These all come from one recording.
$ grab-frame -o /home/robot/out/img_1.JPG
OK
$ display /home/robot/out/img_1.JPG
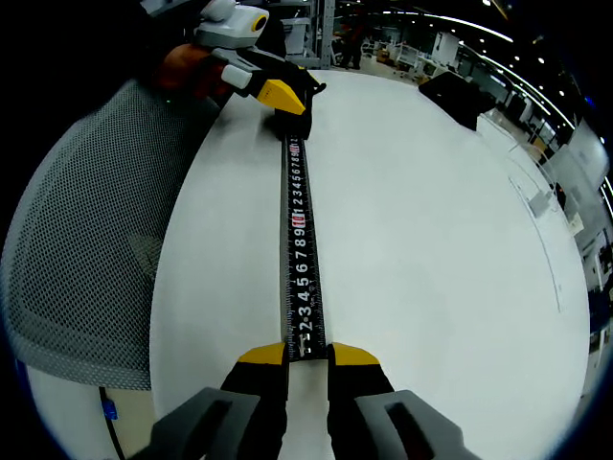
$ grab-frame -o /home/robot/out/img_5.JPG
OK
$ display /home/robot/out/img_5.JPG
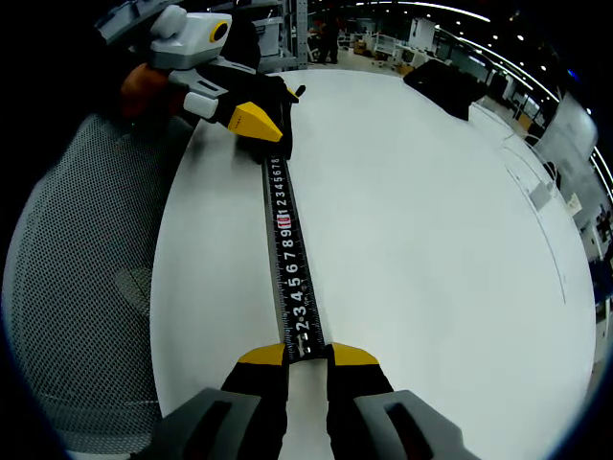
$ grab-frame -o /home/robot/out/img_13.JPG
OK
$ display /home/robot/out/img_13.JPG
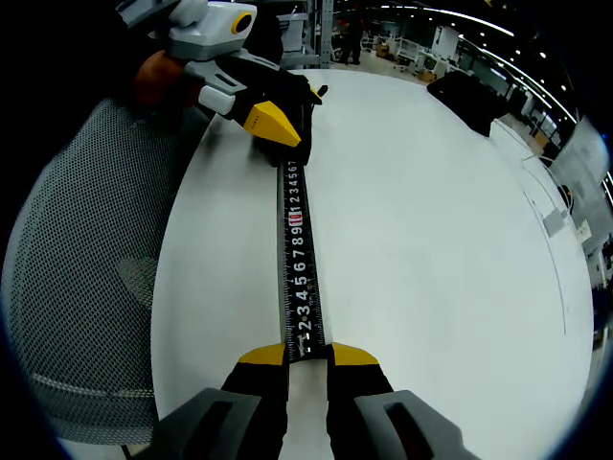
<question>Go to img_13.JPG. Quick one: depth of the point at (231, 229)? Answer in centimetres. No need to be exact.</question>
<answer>Measured from the camera, the point at (231, 229) is 16 centimetres away.</answer>
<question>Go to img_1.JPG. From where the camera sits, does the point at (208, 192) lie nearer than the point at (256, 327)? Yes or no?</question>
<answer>no</answer>
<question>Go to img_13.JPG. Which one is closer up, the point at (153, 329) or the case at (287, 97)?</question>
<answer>Between the point at (153, 329) and the case at (287, 97), the one that comes first in depth is the point at (153, 329).</answer>
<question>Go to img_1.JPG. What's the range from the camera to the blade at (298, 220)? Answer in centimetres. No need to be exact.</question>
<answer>The camera sees the blade at (298, 220) at a depth of 16 centimetres.</answer>
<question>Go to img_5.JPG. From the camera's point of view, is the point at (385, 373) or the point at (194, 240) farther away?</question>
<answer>Of the point at (194, 240) and the point at (385, 373), the one farther from the camera is the point at (194, 240).</answer>
